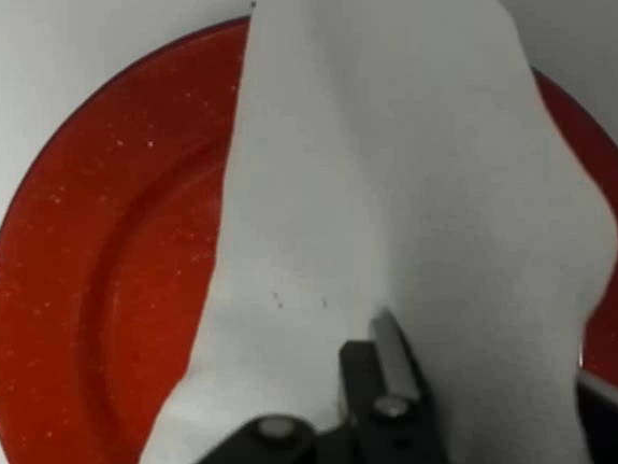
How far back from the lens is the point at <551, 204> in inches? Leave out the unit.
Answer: 5.8
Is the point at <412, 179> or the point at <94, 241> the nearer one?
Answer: point at <412, 179>
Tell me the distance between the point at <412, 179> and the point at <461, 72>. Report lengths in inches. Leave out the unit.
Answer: 0.9
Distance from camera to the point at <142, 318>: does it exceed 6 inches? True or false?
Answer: true
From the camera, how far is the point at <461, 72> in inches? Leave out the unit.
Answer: 6.1
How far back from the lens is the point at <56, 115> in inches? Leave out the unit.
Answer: 12.3
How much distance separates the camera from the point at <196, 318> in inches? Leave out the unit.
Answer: 12.4
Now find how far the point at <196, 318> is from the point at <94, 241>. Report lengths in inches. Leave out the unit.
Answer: 2.0
